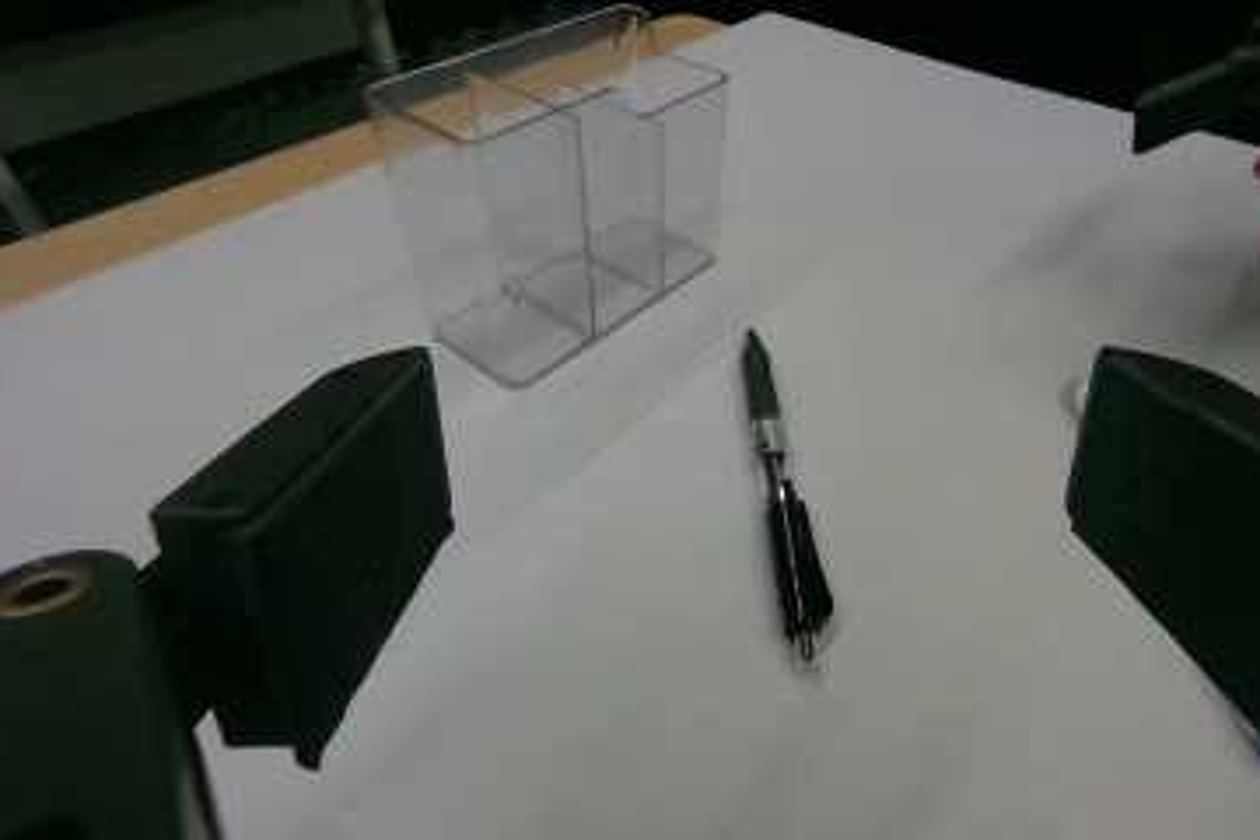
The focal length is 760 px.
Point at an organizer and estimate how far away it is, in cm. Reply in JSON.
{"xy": [551, 134], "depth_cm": 24.6}
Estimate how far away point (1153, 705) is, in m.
0.212
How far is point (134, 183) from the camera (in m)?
1.715
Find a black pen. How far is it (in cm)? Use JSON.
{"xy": [796, 561], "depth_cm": 23.6}
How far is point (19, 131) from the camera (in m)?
1.320
